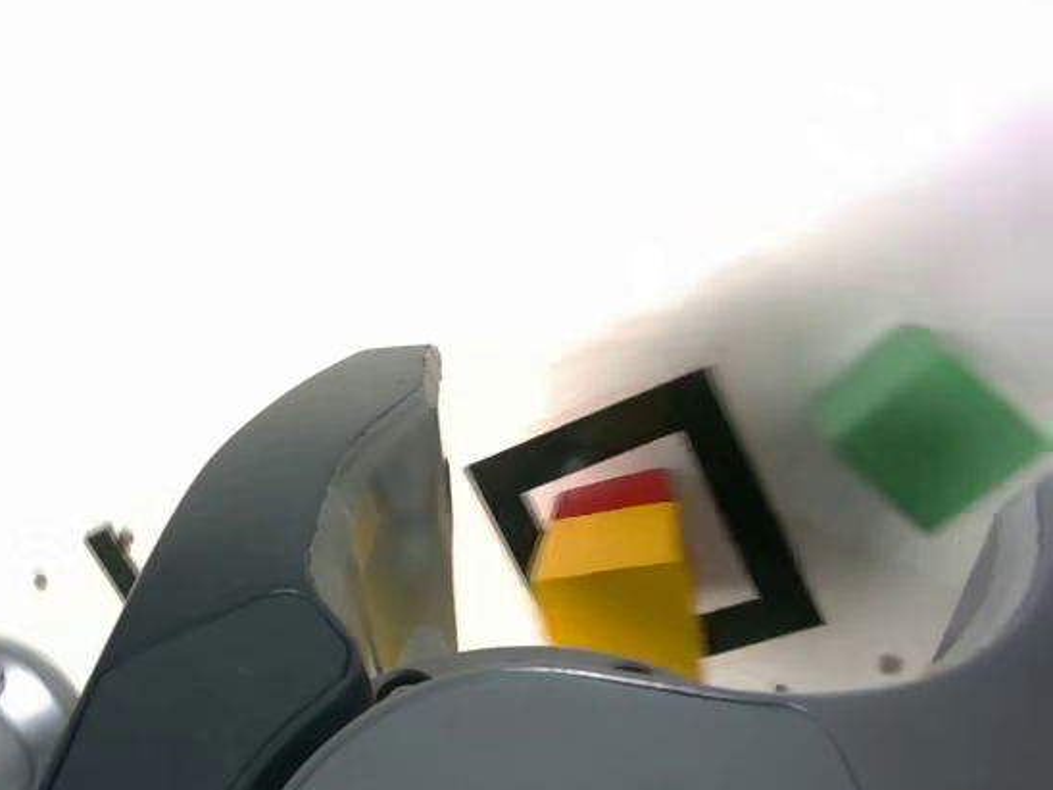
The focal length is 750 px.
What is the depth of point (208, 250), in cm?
29.4
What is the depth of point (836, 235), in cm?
23.2
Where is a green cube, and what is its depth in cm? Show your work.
Pixel: (909, 416)
Edges: (853, 365), (990, 488)
Span in pixels = sqrt((990 - 853)^2 + (488 - 365)^2) = 184 px
Physical span: about 5.1 cm
Distance from the camera = focal length * physical span / span in pixels = 750 * 5.1 / 184 = 20.8 cm
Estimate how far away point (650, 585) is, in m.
0.200
